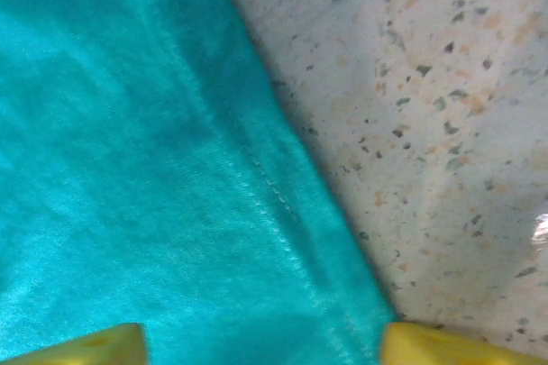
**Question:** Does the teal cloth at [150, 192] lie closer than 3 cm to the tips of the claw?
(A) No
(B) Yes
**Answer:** A

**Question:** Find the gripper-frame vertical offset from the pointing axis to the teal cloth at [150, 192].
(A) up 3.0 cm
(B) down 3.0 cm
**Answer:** A

